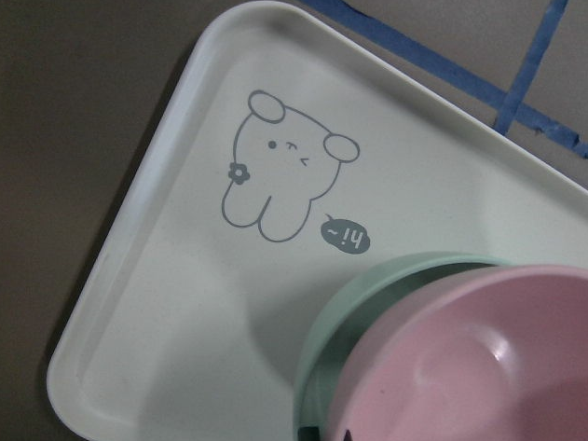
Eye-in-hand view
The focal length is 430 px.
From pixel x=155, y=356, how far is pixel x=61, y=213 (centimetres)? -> ~8.3 cm
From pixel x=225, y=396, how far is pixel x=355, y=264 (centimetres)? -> ~9.8 cm
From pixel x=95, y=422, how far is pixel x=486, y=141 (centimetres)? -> ~24.1 cm
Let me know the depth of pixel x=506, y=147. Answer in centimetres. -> ~22.2 cm
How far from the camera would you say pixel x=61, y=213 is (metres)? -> ~0.195 m
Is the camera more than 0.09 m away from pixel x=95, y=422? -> yes
